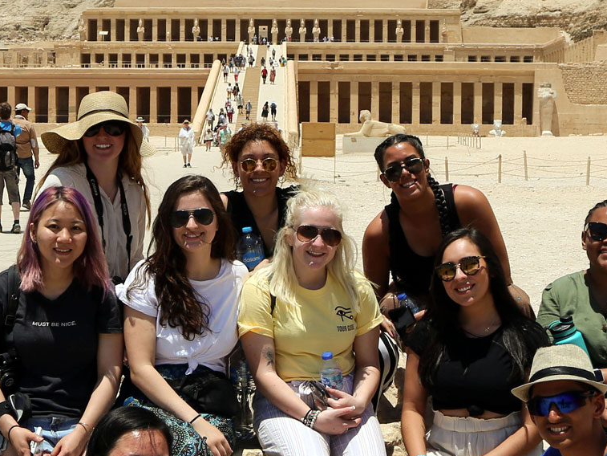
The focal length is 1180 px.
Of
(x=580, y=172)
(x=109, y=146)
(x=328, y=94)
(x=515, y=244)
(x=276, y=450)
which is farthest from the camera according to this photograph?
(x=328, y=94)

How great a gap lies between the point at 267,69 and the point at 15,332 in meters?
43.0

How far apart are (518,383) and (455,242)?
1.92ft

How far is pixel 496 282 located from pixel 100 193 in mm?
1967

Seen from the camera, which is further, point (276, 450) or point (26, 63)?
point (26, 63)

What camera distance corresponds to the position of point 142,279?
4.65m

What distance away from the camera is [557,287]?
5.01 m

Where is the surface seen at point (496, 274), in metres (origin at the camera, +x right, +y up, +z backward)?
(0.74, -0.18, -4.58)

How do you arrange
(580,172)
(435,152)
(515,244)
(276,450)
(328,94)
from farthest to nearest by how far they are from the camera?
(328,94)
(435,152)
(580,172)
(515,244)
(276,450)

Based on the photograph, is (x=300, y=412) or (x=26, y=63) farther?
(x=26, y=63)

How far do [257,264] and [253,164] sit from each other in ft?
1.47

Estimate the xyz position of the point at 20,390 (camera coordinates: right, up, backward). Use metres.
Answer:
(-1.09, -0.63, -4.46)

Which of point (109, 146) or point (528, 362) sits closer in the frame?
point (528, 362)

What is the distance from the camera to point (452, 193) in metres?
5.32

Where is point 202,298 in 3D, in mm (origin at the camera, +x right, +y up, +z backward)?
(-406, -282, -4699)

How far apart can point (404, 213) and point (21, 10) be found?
75217mm

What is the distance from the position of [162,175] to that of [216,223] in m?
17.3

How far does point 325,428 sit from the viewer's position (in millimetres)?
4459

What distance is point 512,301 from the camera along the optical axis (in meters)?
4.62

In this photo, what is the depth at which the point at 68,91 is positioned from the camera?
5176 centimetres

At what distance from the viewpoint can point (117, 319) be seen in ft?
14.9

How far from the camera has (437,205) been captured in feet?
17.4

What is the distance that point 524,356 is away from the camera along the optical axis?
4.51m
